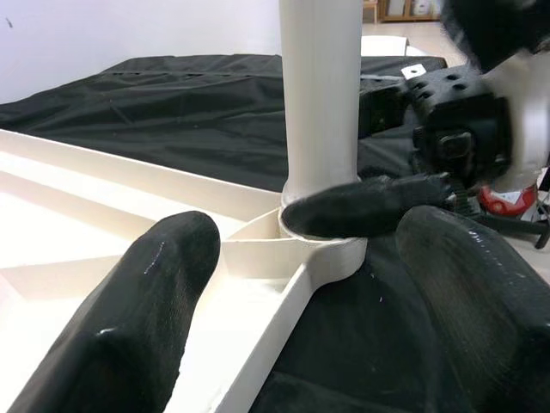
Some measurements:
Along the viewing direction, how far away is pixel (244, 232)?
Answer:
20.6 cm
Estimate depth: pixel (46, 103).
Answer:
51.5 cm
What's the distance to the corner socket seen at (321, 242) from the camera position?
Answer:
18.3 cm
